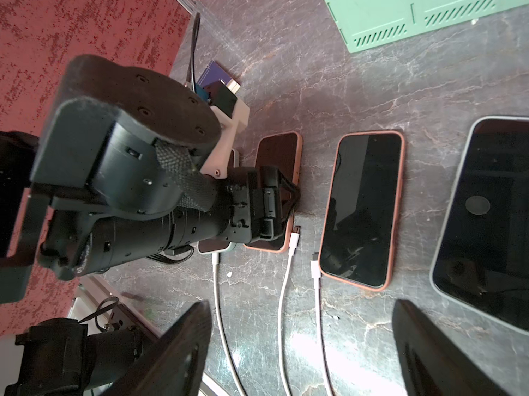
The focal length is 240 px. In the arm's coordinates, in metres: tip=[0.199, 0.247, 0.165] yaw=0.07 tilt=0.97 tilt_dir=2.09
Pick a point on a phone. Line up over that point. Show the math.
Phone: at (505, 241)
Where the gripper would land: (391, 297)
Error right in the image ≈ 0.091 m
Error up in the image ≈ 0.041 m
Image right, in the arm's axes = (cos(yaw), sin(yaw)) = (cos(0.07), sin(0.07)) = (0.998, 0.070)
Image up, in the arm's axes = (-sin(yaw), cos(yaw)) = (-0.070, 0.998)
Move = error right · image right + error up · image up = 0.091 · (0.998, 0.070) + 0.041 · (-0.070, 0.998) = (0.088, 0.047) m
Goal = tip + move = (0.199, 0.247) + (0.088, 0.047) = (0.287, 0.294) m
Length of the move = √(0.088² + 0.047²) = 0.100 m
Lined up before moving (within 0.02 m)? 0.100 ≥ 0.02, so no
